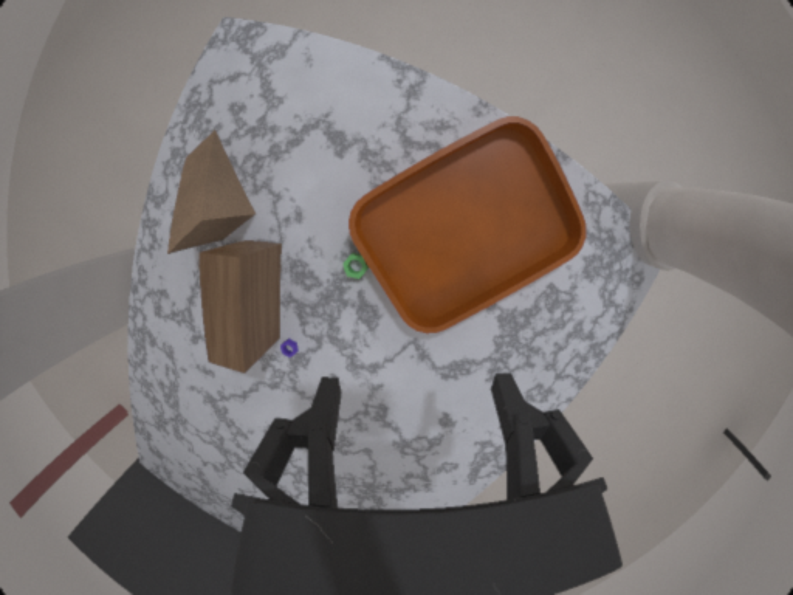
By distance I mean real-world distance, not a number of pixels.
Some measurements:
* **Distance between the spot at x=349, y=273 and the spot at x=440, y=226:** 8.7 cm
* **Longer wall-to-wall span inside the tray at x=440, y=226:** 16.3 cm
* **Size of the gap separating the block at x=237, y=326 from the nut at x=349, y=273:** 6.3 cm
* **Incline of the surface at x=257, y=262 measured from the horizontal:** 90°
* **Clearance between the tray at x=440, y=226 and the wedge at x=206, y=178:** 9.8 cm
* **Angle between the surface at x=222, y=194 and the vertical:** 0°
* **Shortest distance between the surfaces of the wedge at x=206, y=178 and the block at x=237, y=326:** 1.5 cm
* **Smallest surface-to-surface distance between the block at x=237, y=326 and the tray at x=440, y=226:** 7.3 cm
